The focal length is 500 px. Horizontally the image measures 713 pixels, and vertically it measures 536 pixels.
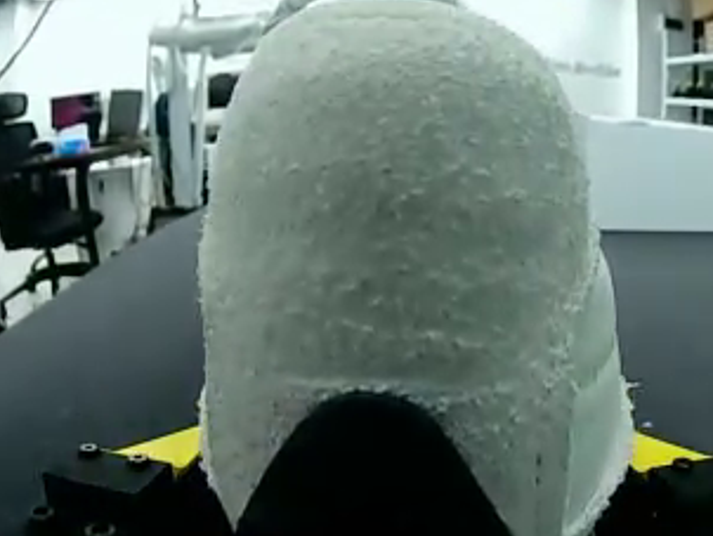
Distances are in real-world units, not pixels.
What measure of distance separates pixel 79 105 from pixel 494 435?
5199 mm

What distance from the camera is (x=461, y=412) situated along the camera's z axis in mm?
63

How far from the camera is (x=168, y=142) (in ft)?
6.91

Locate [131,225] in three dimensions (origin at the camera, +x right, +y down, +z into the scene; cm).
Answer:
(-113.1, -20.2, 231.7)

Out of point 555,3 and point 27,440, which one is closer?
point 27,440

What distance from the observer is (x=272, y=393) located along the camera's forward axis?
0.07 metres

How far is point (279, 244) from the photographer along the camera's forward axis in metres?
0.07

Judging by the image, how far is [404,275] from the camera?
64 mm

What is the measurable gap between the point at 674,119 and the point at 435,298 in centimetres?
533.4

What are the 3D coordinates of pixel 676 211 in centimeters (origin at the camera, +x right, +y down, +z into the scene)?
(29.1, -5.1, 38.9)

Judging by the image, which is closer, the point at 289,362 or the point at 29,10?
the point at 289,362

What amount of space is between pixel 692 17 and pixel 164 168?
478.6cm

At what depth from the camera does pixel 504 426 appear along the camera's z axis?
0.212ft

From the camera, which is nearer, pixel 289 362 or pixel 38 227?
pixel 289 362

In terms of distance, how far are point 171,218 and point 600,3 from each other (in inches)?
172.80

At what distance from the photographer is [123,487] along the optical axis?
7.2 cm

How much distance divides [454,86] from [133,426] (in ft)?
0.54

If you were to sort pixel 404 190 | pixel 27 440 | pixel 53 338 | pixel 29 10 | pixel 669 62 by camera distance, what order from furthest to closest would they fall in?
pixel 29 10 > pixel 669 62 > pixel 53 338 > pixel 27 440 > pixel 404 190

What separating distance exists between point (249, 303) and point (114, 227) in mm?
2601

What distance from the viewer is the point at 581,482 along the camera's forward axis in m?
0.07

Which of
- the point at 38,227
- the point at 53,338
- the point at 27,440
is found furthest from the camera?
the point at 38,227

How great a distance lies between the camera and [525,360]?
0.07 m

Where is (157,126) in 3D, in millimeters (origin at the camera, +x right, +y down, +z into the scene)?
(-919, -629, 2088)
